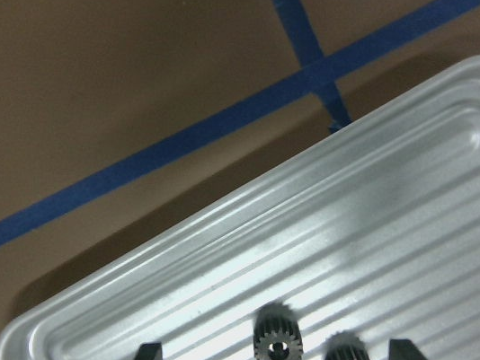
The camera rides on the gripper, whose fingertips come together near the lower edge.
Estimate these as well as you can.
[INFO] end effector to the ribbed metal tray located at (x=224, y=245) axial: 1.0 inches
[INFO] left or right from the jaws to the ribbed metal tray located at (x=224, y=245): left
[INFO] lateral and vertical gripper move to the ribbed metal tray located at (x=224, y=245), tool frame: 0.8 inches left, 1.5 inches up
